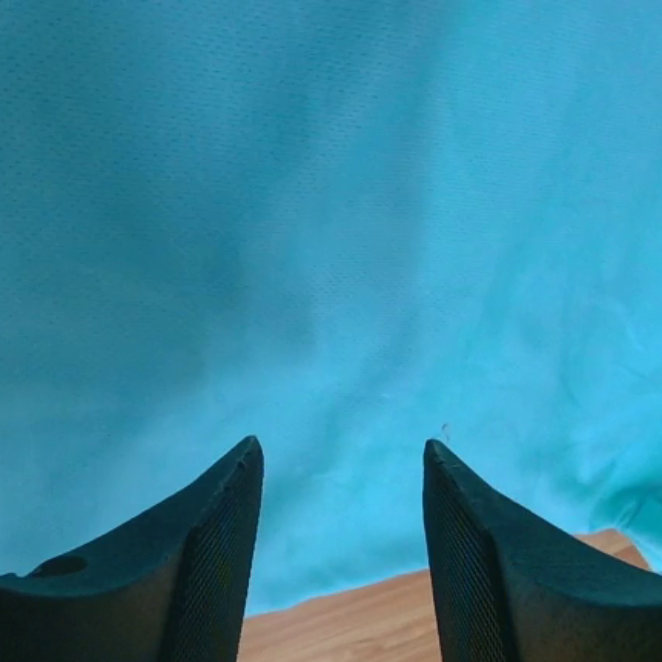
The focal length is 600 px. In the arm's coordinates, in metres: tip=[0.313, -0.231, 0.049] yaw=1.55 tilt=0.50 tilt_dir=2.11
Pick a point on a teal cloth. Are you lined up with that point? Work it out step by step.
Teal cloth: at (350, 231)
Going straight down, the gripper lands at: (286, 374)
Offset right in the picture: about 0.019 m
Offset up in the picture: about 0.041 m
Picture right, in the arm's axes = (cos(yaw), sin(yaw)) = (cos(1.55), sin(1.55)) = (0.021, 1.000)
Picture up, in the arm's axes = (-sin(yaw), cos(yaw)) = (-1.000, 0.021)
Move = offset right * picture right + offset up * picture up = 0.019 * (0.021, 1.000) + 0.041 * (-1.000, 0.021) = (-0.041, 0.020) m
Goal = tip + move = (0.313, -0.231) + (-0.041, 0.020) = (0.272, -0.211) m
Distance to move = sqrt((-0.041)^2 + 0.020^2) = 0.046 m
Lined up (within 0.02 m)? 0.046 >= 0.02, so no
